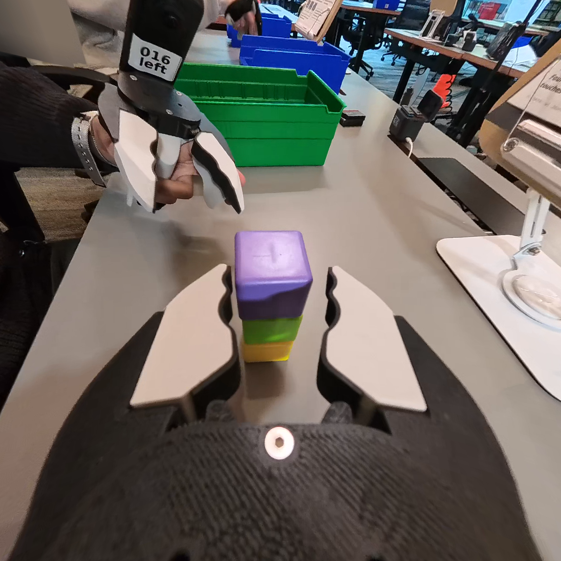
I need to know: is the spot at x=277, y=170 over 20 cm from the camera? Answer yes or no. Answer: Yes.
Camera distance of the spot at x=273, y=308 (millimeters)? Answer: Approx. 142 mm.
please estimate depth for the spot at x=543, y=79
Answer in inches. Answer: Approx. 8.6 in.
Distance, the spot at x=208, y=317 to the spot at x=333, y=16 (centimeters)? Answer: Approx. 116.9 cm.
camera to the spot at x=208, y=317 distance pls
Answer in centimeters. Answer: Approx. 9.0 cm.
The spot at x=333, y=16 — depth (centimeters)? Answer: Approx. 79.6 cm.
